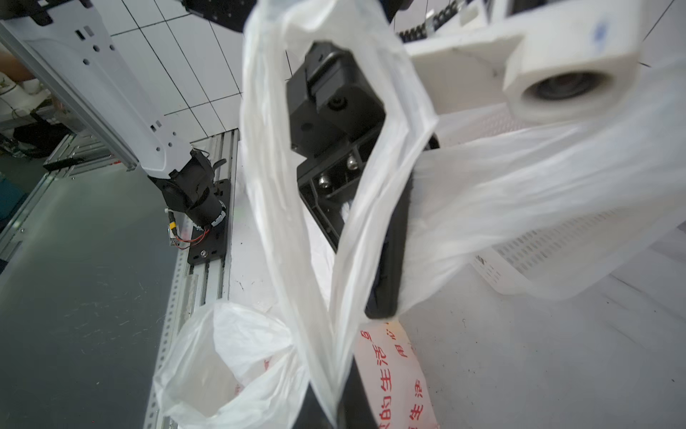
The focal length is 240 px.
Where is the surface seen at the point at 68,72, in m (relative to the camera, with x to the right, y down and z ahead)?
(-0.286, -0.143, 0.258)

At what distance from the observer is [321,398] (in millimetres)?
64

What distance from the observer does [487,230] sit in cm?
9.8

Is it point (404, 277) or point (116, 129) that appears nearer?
point (404, 277)

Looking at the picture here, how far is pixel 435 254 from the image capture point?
4.29 inches

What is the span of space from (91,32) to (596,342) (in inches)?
26.79

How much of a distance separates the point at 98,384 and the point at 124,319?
0.087 m

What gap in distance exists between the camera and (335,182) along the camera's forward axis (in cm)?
13.6

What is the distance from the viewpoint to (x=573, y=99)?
72 millimetres

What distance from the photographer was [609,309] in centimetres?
32.2

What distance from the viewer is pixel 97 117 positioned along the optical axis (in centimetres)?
30.0

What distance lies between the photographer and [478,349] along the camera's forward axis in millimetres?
314

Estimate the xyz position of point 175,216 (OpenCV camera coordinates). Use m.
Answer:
(-0.320, 0.004, 0.486)

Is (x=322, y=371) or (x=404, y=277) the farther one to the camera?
(x=404, y=277)

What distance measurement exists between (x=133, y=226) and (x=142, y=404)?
1.128 ft

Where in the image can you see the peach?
[397,334]

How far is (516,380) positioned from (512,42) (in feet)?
1.189

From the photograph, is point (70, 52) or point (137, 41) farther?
point (137, 41)
